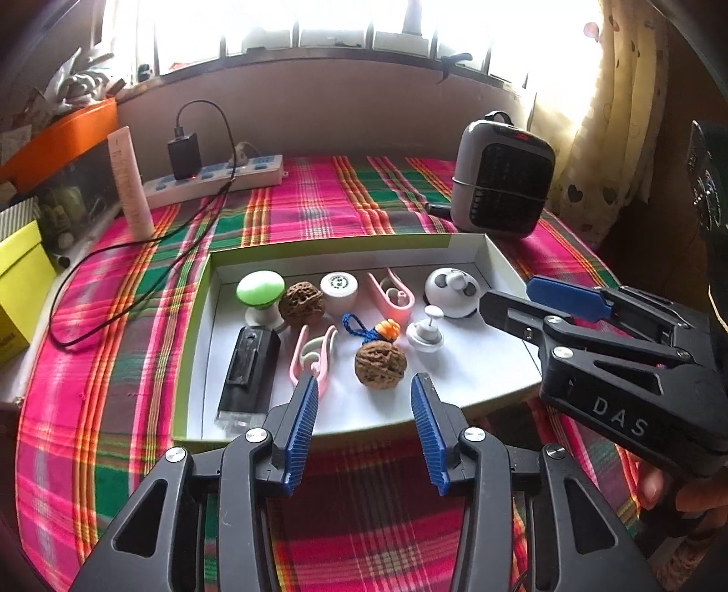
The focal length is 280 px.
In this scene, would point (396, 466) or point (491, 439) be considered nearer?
point (491, 439)

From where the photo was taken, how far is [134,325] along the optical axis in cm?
18.1

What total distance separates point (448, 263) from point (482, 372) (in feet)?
0.374

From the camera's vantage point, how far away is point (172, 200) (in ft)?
1.059

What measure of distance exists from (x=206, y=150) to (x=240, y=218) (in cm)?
28.8

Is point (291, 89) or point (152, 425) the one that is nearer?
point (152, 425)

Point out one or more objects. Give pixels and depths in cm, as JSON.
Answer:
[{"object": "green-capped mushroom toy", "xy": [260, 291], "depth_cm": 17.3}, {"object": "panda ball", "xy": [452, 291], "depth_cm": 20.6}, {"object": "white knob", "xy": [425, 334], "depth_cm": 17.7}]

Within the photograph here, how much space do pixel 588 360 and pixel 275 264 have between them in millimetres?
210

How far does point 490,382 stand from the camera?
0.572ft

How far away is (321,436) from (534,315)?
0.111 metres

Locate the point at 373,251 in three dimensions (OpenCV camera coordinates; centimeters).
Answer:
(0.8, -4.7, 22.7)

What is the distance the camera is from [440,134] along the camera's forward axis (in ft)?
1.664

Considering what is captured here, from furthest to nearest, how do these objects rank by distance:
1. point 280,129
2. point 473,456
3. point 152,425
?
point 280,129 > point 152,425 > point 473,456

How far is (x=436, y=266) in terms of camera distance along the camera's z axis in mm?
250

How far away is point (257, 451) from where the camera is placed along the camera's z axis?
0.229 feet

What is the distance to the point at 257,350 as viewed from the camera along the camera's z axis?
0.155m

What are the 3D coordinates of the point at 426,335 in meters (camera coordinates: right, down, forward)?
(0.040, 0.017, 0.178)

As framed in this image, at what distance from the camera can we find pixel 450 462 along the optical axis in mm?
69
